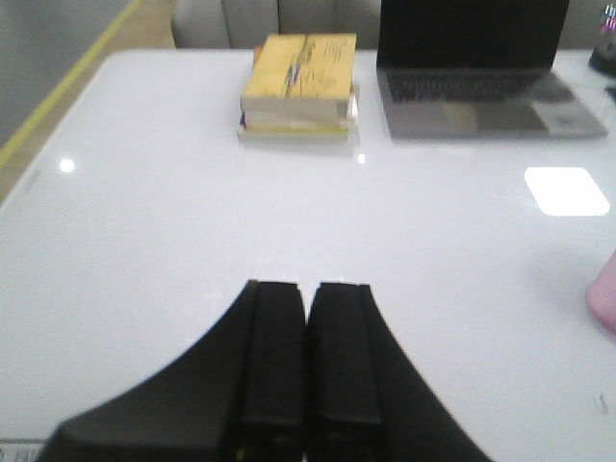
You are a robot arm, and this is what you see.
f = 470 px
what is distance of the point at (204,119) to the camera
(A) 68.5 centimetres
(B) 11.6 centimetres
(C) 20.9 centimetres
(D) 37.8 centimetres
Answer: (A)
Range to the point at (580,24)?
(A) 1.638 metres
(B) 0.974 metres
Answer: (B)
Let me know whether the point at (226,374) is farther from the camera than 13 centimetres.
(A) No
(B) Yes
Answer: (A)
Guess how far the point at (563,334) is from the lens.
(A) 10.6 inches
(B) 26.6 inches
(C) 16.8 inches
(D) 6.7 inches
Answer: (C)
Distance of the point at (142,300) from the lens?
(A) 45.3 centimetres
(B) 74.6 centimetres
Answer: (A)
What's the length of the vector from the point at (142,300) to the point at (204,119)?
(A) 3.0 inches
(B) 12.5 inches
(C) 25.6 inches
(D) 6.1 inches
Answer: (B)
